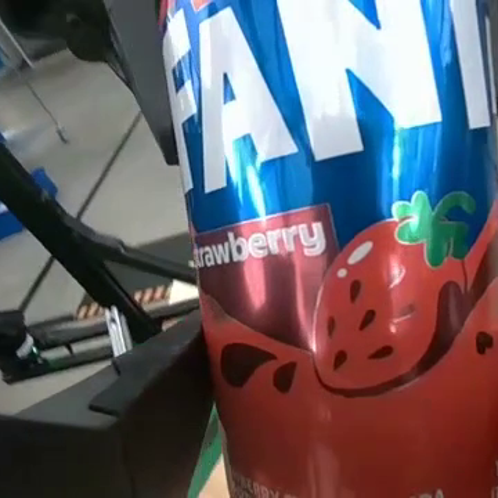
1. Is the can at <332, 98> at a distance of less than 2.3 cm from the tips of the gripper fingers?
nope
